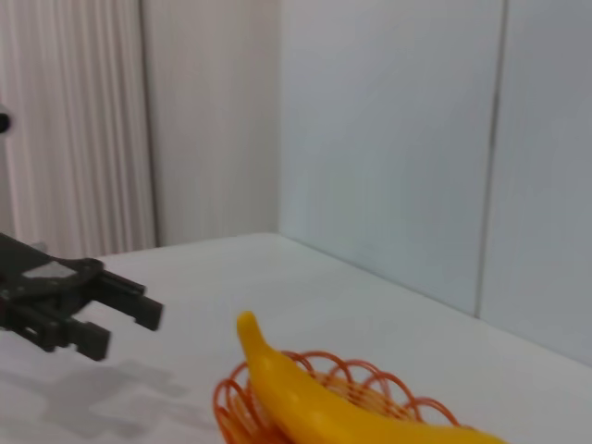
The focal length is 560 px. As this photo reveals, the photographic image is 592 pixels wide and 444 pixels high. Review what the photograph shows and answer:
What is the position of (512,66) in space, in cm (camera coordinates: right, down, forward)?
(19.3, -14.4, 51.8)

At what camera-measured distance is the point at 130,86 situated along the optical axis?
5.306 feet

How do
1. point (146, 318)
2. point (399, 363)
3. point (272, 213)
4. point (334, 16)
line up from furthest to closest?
point (272, 213)
point (334, 16)
point (399, 363)
point (146, 318)

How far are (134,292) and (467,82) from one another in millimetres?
384

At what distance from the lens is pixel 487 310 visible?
1.896 ft

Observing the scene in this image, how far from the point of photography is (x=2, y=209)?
1460 mm

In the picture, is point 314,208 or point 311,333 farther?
point 314,208

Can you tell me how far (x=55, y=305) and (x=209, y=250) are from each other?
1.616ft

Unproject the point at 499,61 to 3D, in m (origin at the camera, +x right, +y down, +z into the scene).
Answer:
(0.185, -0.152, 0.530)

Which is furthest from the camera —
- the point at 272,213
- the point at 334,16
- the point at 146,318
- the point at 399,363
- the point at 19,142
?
the point at 19,142

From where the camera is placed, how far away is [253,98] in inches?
41.75

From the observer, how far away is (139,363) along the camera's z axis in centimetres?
48.7

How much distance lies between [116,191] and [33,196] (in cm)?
22.6

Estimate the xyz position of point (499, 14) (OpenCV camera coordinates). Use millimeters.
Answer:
(184, -194, 526)

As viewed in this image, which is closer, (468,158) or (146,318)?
(146,318)

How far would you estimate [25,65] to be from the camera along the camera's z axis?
144.4cm

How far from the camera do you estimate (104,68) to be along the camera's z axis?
1.601m

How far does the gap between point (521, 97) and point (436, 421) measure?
0.297m

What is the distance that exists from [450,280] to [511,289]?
7.7 cm

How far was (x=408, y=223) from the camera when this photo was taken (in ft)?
2.168

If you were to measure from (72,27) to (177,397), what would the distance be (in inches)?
53.97

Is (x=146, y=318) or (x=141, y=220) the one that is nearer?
(x=146, y=318)

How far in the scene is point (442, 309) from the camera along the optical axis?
61.3 centimetres
